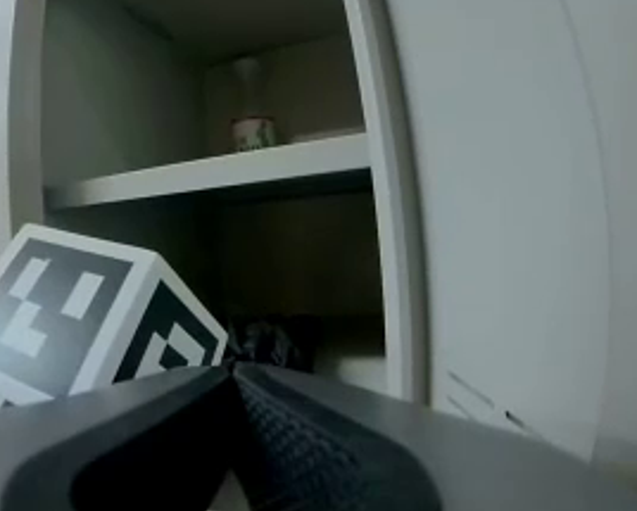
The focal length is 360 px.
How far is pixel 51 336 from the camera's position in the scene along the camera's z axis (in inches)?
3.83

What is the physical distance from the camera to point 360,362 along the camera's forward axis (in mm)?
410

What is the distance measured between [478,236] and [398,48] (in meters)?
0.083

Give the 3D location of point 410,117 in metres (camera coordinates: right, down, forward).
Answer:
(0.039, -0.055, 0.142)

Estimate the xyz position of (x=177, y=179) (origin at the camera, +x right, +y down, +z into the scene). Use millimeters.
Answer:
(-93, -49, 220)

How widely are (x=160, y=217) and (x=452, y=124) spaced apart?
1.240 feet

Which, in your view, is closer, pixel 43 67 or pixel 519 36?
pixel 519 36

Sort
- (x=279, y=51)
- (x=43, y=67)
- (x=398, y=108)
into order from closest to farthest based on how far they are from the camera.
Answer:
(x=398, y=108) → (x=43, y=67) → (x=279, y=51)

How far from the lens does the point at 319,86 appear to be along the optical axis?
521mm

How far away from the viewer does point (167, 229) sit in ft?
1.405

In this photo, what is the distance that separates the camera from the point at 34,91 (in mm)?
194

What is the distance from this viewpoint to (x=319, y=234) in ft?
1.857

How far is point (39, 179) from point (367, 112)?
9.15 inches

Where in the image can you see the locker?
[352, 60]

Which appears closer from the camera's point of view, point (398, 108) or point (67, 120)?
point (398, 108)

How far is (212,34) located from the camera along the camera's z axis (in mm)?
427

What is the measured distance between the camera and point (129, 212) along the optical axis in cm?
34.3

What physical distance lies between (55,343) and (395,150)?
144mm
